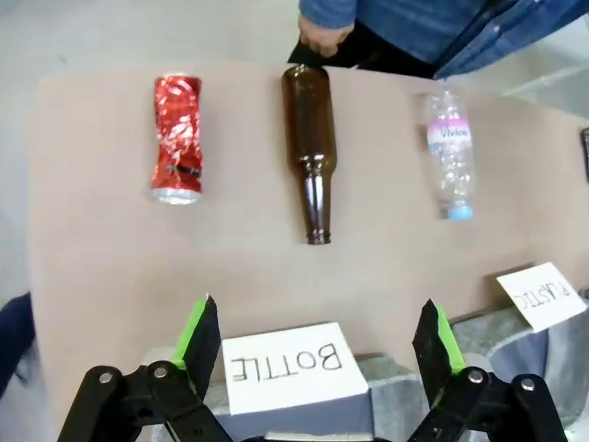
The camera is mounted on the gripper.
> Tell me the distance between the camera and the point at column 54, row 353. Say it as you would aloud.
Twenty-nine centimetres
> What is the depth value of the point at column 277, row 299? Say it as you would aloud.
Thirty-eight centimetres
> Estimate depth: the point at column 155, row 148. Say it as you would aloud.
Thirty-four centimetres
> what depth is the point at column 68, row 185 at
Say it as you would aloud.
Thirty-one centimetres
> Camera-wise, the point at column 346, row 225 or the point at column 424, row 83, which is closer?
The point at column 346, row 225
